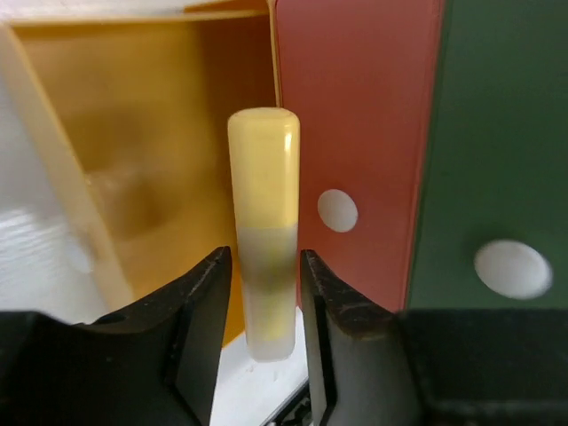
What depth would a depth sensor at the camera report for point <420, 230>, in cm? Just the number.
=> 14.2
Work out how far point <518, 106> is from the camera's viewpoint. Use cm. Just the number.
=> 10.1
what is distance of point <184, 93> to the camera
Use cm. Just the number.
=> 21.0
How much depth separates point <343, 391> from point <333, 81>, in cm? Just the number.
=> 7.9
